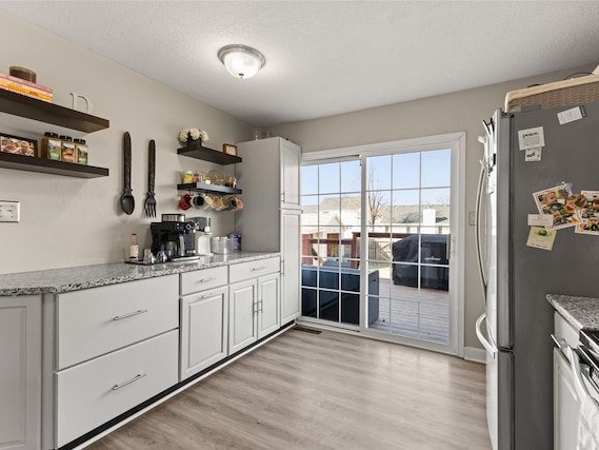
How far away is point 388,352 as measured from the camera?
9.18 ft

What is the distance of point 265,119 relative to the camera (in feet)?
11.7

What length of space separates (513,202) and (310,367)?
77.4 inches

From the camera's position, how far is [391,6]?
1685mm

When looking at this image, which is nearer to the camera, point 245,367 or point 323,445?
point 323,445

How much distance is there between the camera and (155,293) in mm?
1967

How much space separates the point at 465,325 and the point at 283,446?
194 cm

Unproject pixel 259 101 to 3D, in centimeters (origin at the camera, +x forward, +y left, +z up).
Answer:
(304, 40, 125)

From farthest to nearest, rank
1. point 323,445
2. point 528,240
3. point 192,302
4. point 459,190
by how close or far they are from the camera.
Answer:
point 459,190 > point 192,302 > point 323,445 > point 528,240

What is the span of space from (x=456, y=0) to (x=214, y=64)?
1.70 m

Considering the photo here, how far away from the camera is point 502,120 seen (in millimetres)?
1369

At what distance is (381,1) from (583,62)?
178 centimetres

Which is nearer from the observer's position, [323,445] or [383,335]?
[323,445]

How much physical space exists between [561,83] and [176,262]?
261cm

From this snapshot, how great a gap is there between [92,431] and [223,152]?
7.97 ft

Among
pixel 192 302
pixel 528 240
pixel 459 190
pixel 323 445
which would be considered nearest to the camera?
pixel 528 240

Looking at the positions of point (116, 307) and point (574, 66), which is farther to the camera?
point (574, 66)

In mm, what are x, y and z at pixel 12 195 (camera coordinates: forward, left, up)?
(1848, 1726, 178)

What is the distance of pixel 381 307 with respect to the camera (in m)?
3.17

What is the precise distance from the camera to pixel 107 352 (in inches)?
68.0

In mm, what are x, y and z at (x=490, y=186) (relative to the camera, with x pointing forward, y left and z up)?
(1580, -1032, 211)

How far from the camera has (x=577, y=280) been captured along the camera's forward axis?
123 cm

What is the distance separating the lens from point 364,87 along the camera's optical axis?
2693 mm
